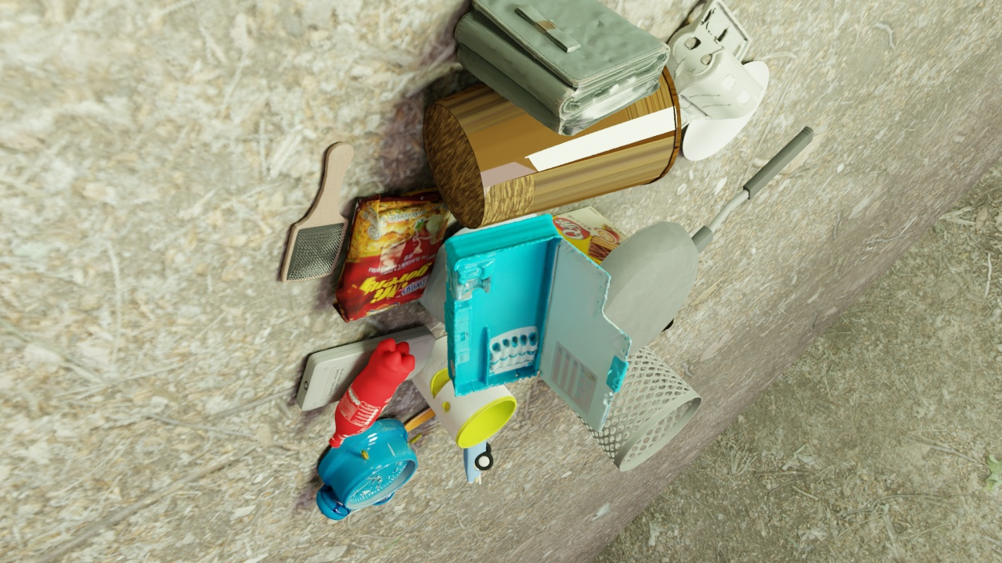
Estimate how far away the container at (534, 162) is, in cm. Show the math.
Edge pixels: (430, 168), (679, 107)
True size across the line of sight ≈ 20.5 cm
Apparent size = √((679 - 430)² + (168 - 107)²) = 256 px
Focal length ≈ 720 px
Distance = focal length · true size / apparent size = 720 · 20.5 / 256 = 57.7 cm
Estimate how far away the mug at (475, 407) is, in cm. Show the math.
Edge pixels: (424, 365), (500, 429)
True size across the line of sight ≈ 11.4 cm
Apparent size = √((500 - 424)² + (429 - 365)²) = 99 px
Distance = focal length · true size / apparent size = 720 · 11.4 / 99 = 82.9 cm
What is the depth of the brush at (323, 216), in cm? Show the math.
Edge pixels: (341, 142), (304, 281)
True size across the line of sight ≈ 11.3 cm
Apparent size = √((341 - 304)² + (281 - 142)²) = 144 px
Distance = focal length · true size / apparent size = 720 · 11.3 / 144 = 56.5 cm
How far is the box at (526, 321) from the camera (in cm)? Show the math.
Edge pixels: (451, 238), (599, 429)
True size across the line of sight ≈ 21.7 cm
Apparent size = √((599 - 451)² + (429 - 238)²) = 242 px
Distance = focal length · true size / apparent size = 720 · 21.7 / 242 = 64.6 cm
